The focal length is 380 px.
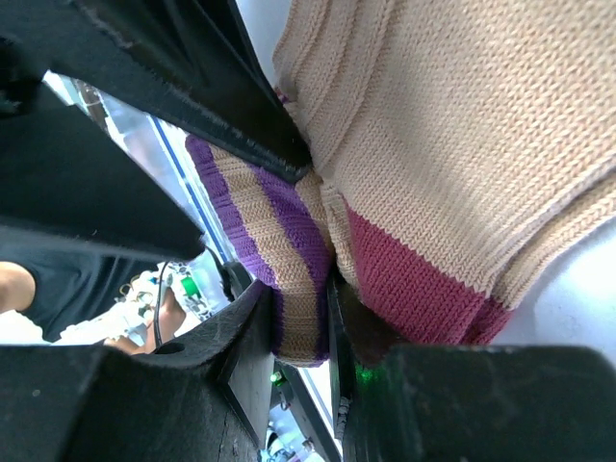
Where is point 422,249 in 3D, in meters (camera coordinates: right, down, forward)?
(0.024, 0.005, 0.087)

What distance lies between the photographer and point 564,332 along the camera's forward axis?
7.8cm

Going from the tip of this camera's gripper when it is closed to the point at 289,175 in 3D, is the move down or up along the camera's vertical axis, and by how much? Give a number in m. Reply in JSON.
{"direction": "up", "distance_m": 0.033}

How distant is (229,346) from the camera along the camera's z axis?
7.7 cm

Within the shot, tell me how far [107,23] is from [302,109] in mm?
49

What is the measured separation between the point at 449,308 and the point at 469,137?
4.0 centimetres

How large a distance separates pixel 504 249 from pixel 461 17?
4.2 centimetres

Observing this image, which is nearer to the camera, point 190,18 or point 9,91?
point 190,18

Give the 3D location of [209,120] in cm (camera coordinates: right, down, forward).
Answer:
(-2.3, -2.3, 8.1)

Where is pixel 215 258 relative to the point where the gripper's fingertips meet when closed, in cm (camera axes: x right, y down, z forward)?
(-9.3, 1.0, 21.8)

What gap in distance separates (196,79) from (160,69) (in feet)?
0.03

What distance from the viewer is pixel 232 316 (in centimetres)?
9.5

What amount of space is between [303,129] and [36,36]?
60 millimetres

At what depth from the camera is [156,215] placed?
0.429ft

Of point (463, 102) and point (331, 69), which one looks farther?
point (331, 69)

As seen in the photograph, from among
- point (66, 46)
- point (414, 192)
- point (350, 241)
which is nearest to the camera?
point (66, 46)

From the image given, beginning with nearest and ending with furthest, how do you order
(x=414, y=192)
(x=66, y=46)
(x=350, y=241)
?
1. (x=66, y=46)
2. (x=414, y=192)
3. (x=350, y=241)

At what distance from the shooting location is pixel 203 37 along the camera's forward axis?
0.290 feet

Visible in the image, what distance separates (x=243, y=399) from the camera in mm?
65

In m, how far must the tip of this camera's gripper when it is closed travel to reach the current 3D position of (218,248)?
0.22

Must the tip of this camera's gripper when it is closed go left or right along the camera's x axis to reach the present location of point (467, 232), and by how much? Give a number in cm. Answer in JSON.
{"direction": "right", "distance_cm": 3.6}

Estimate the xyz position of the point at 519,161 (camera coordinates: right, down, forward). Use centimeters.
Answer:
(3.3, -1.1, 6.2)

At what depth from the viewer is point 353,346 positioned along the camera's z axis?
0.245 ft

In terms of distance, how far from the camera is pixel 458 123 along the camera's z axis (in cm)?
6.8

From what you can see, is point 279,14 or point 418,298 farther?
point 279,14

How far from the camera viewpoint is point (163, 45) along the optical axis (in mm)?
73

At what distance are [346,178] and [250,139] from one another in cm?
2.6
